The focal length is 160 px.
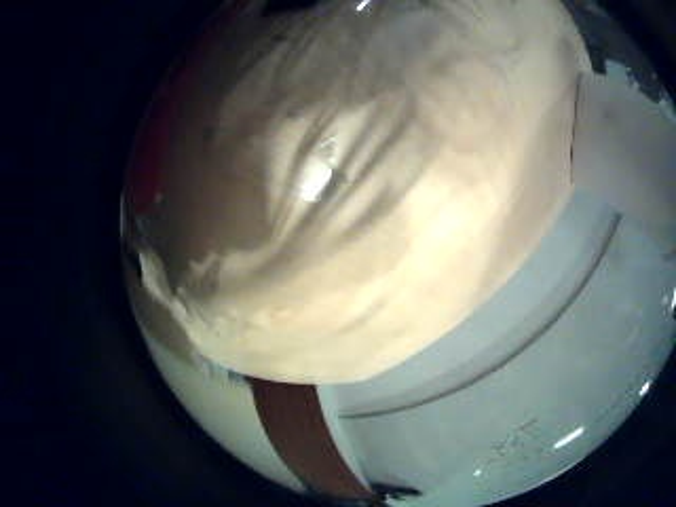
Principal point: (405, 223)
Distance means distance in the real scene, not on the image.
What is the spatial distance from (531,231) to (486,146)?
14.1 centimetres

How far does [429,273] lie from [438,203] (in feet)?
0.17

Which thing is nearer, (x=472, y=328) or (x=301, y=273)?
(x=301, y=273)

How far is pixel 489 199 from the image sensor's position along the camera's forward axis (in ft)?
0.29

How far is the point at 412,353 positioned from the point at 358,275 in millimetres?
260

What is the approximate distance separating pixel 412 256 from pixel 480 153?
64 mm

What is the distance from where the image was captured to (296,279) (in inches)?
2.48

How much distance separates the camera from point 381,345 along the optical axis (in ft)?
0.48

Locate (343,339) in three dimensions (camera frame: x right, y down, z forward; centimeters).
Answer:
(-5.2, 9.8, 10.9)

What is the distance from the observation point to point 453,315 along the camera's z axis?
182 millimetres

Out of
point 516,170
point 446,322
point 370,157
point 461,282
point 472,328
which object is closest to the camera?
point 370,157

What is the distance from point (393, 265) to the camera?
0.08m

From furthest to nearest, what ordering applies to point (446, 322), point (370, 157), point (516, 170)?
point (446, 322) > point (516, 170) > point (370, 157)

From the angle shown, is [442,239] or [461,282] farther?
[461,282]

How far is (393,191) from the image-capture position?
0.200 ft

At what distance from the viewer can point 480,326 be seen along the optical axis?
0.54 m

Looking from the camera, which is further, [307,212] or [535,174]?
[535,174]

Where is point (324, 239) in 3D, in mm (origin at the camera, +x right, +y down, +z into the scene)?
(-33, 7, 59)

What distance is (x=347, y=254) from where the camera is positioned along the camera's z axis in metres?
0.07

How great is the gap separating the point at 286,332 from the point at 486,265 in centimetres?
17.5

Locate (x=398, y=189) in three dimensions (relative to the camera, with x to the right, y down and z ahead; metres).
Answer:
(-0.003, -0.013, 0.061)

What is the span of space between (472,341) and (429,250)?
0.70m

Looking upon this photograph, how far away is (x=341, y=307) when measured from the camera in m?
0.09
